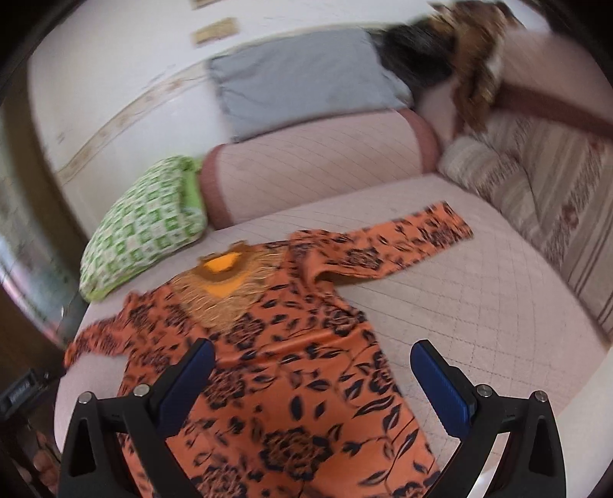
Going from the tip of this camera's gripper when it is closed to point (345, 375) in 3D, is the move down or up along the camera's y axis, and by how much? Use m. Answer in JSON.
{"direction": "down", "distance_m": 0.093}

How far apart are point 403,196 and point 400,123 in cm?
30.6

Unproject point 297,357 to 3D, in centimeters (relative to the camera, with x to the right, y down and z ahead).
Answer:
(-1.7, 11.8, 29.9)

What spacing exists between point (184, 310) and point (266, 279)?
0.177 m

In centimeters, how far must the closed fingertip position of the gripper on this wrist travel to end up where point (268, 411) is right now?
18.8

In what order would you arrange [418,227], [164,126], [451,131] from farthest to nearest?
[164,126] > [451,131] > [418,227]

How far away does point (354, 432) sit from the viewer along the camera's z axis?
204 millimetres

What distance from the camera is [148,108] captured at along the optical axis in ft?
2.180

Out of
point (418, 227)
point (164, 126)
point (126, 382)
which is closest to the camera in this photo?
point (126, 382)

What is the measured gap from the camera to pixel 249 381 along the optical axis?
28.4 centimetres

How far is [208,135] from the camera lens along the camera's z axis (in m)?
0.807

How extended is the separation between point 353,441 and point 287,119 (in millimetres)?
855

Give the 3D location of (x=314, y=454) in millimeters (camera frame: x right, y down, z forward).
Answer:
(5, 197, 193)

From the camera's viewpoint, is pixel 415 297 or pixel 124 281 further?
pixel 124 281

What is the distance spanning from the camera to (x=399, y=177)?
692 millimetres

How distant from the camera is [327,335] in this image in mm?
310

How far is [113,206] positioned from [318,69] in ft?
2.879

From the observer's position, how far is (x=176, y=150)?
2.703 feet

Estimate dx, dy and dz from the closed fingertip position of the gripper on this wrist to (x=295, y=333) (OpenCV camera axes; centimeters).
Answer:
(-2.1, 5.4, 19.5)

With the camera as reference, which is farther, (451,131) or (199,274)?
(451,131)

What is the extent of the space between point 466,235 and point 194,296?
57.1 cm

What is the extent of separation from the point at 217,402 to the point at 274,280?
0.227 meters

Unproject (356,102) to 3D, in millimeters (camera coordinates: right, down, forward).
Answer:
(159, -577, 655)

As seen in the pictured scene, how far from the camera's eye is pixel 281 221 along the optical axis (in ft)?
2.061

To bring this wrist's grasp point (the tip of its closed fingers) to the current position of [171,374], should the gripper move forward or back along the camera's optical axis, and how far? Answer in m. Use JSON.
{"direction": "back", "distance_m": 0.051}

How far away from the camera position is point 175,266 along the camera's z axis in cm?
58.9
